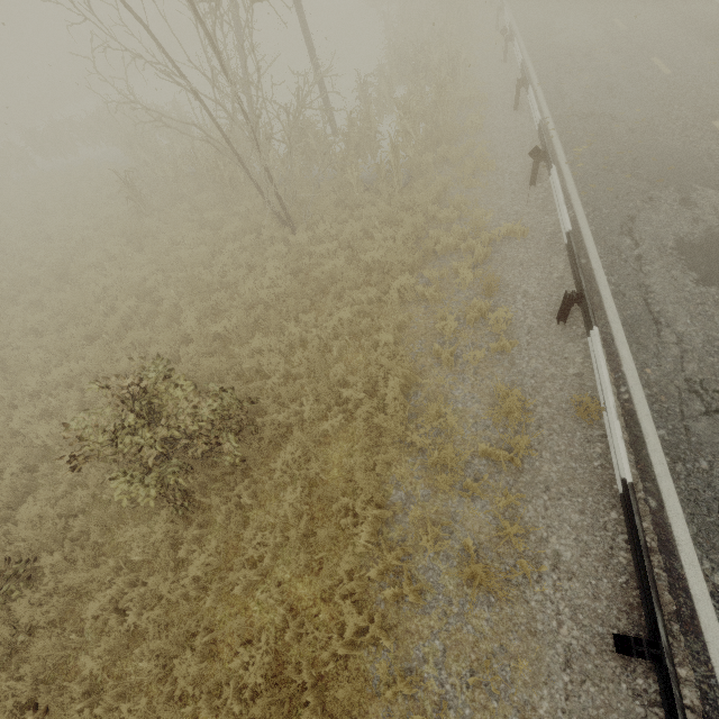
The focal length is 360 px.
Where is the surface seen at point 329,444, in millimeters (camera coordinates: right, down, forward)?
(-550, 1568, 6645)

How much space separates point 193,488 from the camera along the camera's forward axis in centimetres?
645

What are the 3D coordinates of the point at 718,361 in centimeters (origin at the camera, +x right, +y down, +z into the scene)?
(562, 3, 563)

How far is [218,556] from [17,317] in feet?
35.8

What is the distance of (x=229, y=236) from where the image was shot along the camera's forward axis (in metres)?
11.8

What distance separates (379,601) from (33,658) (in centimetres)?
483

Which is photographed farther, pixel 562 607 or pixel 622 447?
pixel 622 447

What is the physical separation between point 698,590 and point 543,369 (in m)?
3.44

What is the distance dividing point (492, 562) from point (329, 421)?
3.23 metres

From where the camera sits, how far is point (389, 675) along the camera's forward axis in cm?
443

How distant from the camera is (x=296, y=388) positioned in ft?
23.2

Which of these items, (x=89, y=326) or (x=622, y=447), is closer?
(x=622, y=447)

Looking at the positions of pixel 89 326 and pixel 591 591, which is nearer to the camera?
pixel 591 591

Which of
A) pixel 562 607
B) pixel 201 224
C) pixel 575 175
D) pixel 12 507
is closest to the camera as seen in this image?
pixel 562 607

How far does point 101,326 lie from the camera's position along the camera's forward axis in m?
9.81

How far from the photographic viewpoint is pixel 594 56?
13.4 metres

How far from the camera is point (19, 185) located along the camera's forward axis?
18.5 m

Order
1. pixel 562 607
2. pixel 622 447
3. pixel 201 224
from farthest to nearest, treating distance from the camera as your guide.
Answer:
pixel 201 224
pixel 622 447
pixel 562 607

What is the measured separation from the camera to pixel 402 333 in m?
7.80

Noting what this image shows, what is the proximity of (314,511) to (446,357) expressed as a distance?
142 inches

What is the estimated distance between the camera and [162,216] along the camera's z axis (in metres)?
13.2

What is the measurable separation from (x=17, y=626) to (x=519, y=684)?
732 centimetres
